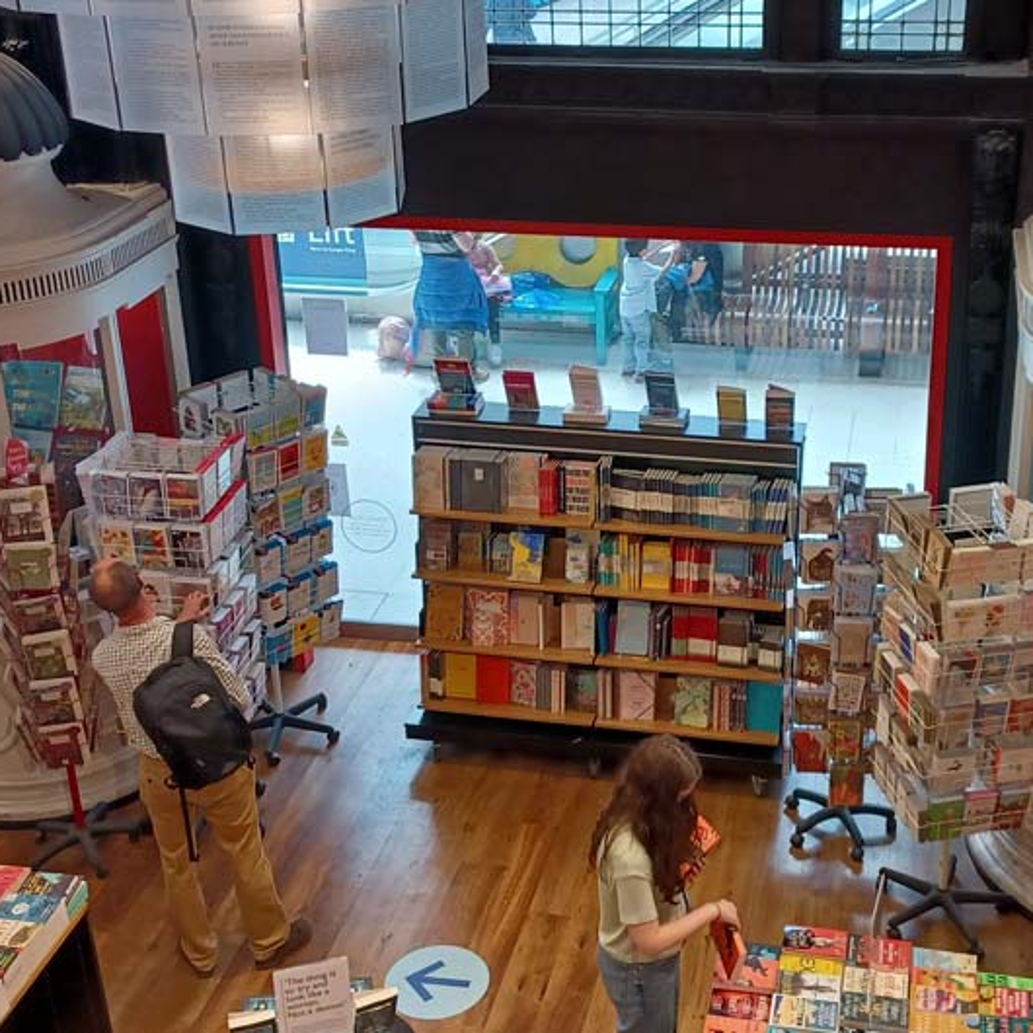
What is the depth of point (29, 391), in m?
7.25
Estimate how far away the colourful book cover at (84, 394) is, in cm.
727.0
